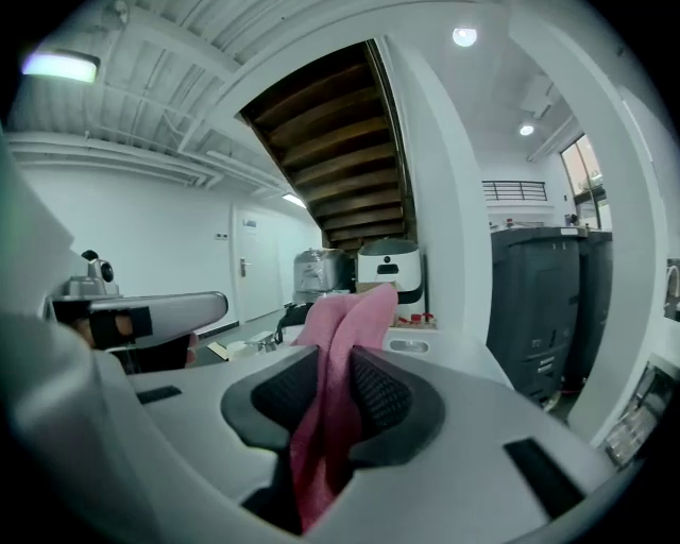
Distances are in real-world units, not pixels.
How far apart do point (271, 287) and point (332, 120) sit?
290.5cm

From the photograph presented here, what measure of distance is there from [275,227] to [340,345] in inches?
140.11

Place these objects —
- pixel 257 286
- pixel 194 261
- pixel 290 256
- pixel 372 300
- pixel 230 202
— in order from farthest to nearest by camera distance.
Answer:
pixel 290 256, pixel 257 286, pixel 230 202, pixel 194 261, pixel 372 300

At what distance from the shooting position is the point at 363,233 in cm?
236.3

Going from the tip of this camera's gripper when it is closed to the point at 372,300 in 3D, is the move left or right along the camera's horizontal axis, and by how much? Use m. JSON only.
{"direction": "right", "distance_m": 0.034}

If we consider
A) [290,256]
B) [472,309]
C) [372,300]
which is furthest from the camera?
[290,256]

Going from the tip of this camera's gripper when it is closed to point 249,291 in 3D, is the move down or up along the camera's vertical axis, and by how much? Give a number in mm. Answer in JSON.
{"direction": "down", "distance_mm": 386}

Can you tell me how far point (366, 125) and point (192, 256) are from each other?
2577 mm

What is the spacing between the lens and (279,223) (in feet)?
11.122

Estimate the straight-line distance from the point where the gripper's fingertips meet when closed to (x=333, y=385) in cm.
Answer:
3.0

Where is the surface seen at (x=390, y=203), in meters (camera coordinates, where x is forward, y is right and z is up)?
(1.818, 0.640, 0.766)

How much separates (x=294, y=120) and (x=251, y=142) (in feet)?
1.895

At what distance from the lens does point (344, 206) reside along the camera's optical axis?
6.583ft

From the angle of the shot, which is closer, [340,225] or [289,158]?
[289,158]

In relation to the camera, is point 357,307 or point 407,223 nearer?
point 357,307

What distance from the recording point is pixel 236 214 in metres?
2.419

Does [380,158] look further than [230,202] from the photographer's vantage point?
No

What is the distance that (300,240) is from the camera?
4030 mm

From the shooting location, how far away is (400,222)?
2.147 metres

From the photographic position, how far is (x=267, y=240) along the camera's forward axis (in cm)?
305.0

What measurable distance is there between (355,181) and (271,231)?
2.164 m

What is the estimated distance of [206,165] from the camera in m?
1.498

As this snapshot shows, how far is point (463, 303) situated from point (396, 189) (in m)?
1.657

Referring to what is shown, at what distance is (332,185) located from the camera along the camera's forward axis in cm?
181.2

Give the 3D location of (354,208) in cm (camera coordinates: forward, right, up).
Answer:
(197.1, 21.5, 73.9)

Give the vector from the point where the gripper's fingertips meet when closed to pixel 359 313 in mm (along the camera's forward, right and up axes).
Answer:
(6, 23, 19)

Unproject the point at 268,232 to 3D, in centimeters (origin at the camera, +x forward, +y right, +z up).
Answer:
(309.0, -140.7, 70.6)
